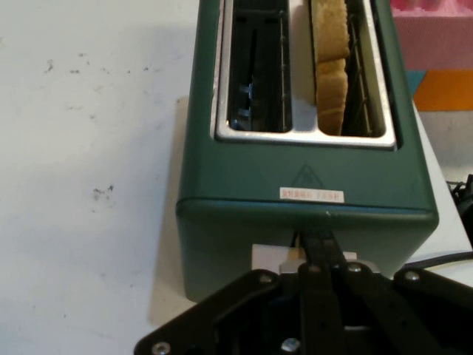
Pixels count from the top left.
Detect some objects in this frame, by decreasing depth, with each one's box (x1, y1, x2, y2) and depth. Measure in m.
- bread slice: [318, 109, 344, 135]; 0.248 m
- green toaster: [176, 0, 438, 301]; 0.218 m
- bread slice: [311, 0, 349, 63]; 0.215 m

